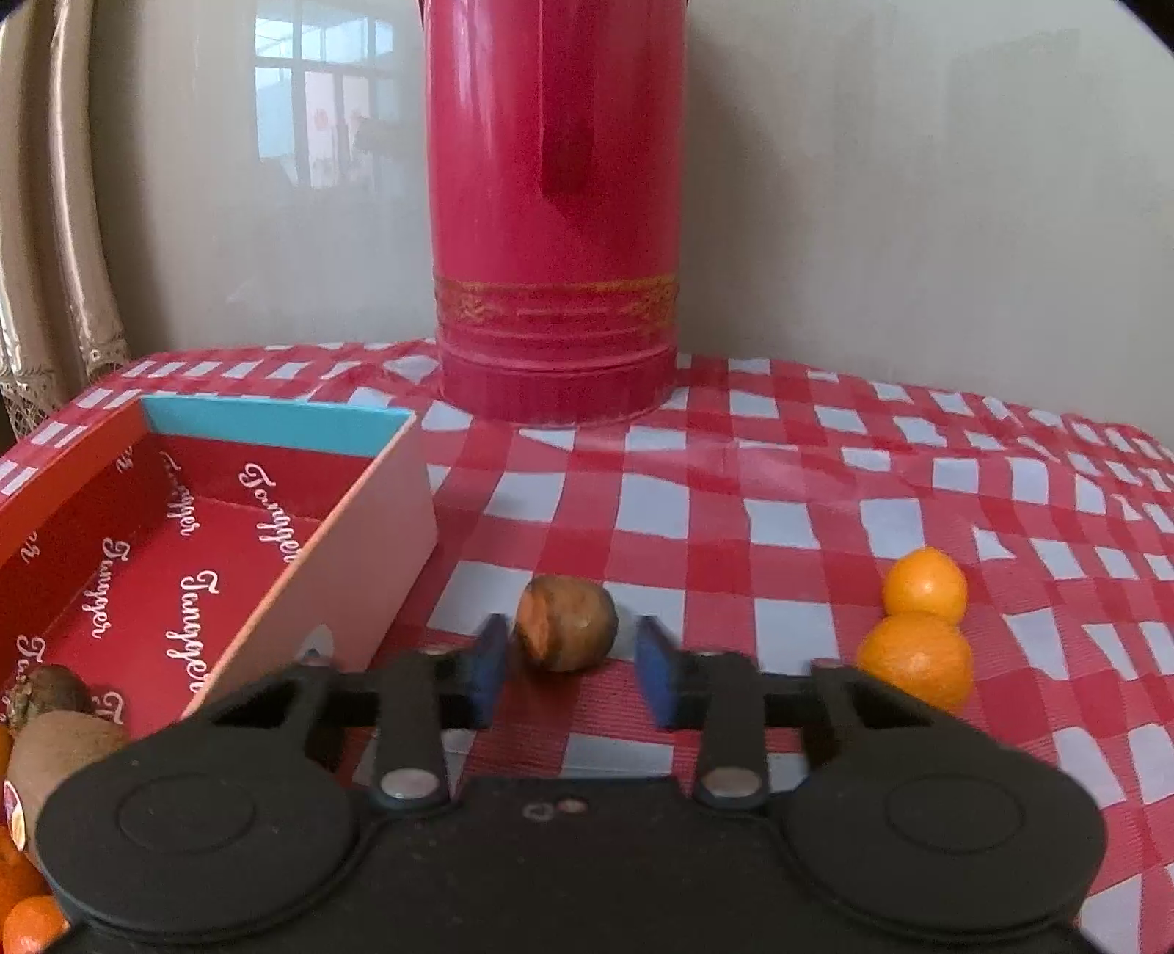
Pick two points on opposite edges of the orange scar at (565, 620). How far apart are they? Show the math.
Physical size ≈ 2.8 cm
Endpoints: (558, 673), (572, 577)
Size in the image = √((572 - 558)² + (673 - 577)²) = 97 px
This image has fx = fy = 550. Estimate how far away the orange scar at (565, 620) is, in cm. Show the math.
Distance = focal length × physical size / size in the image = 550 × 2.8 / 97 = 15.9 cm
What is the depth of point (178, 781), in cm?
4.7
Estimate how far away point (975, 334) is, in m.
0.336
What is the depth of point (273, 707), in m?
0.075
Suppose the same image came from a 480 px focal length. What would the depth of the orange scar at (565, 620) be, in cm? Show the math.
Distance = focal length × physical size / size in the image = 480 × 2.8 / 97 = 13.9 cm
